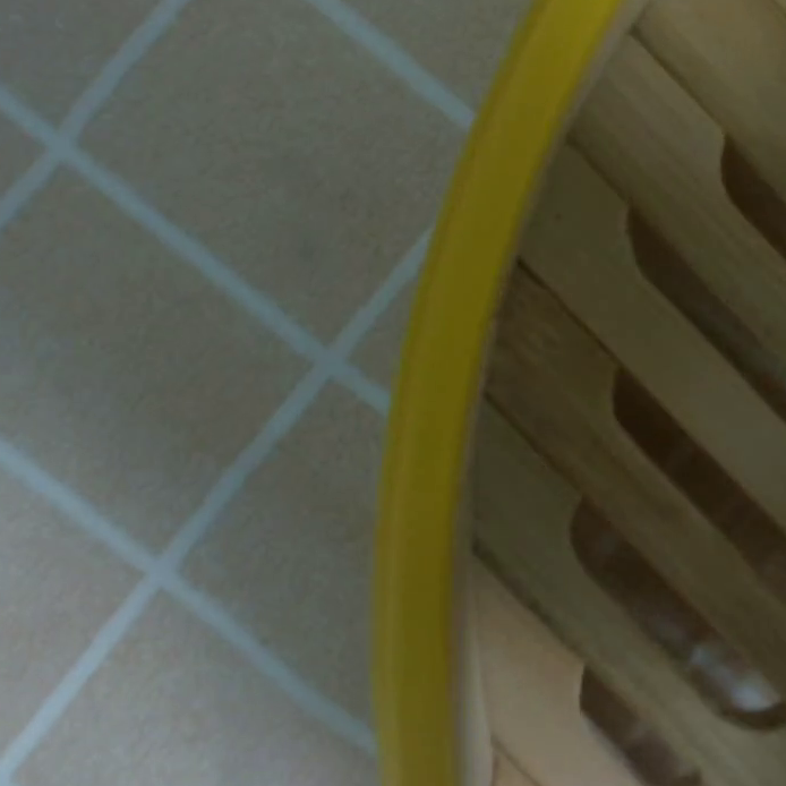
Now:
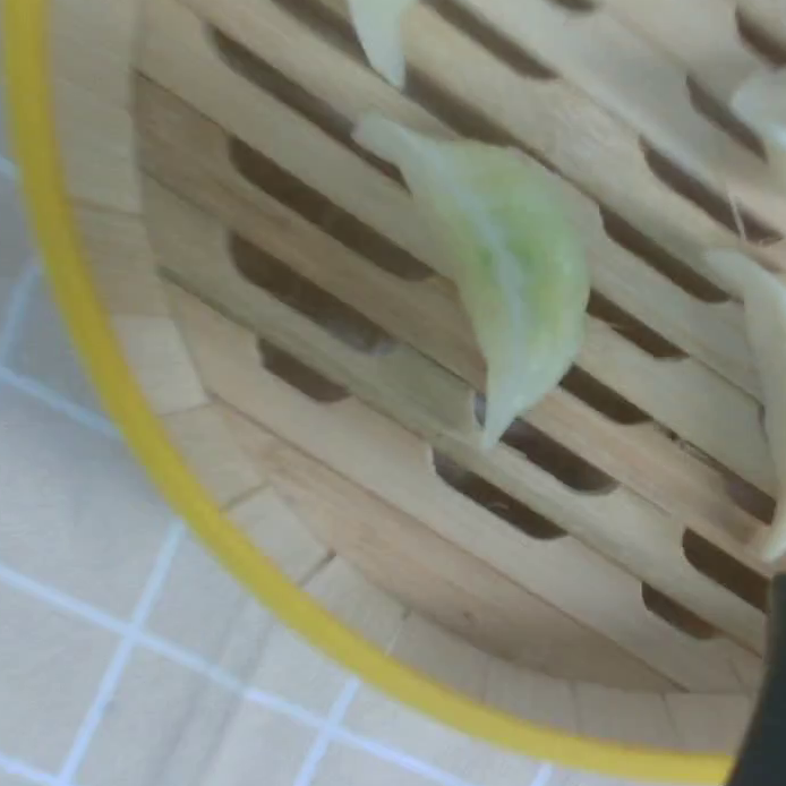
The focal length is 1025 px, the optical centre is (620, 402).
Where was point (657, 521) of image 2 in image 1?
out of view
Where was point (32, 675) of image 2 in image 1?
out of view
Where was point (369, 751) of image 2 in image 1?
out of view
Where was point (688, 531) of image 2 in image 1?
out of view
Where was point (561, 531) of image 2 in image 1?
out of view
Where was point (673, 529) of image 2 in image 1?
out of view
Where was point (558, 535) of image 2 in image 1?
out of view
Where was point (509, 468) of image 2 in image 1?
out of view
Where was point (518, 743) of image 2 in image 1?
out of view
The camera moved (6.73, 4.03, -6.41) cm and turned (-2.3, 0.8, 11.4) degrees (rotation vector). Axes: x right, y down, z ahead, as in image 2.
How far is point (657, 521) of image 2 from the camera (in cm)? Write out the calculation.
Match in image 1: out of view, so can't triangulate
Estimated depth ≈ 19.9 cm
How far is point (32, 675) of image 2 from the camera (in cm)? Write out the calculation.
Match in image 1: out of view, so can't triangulate
Estimated depth ≈ 23.0 cm
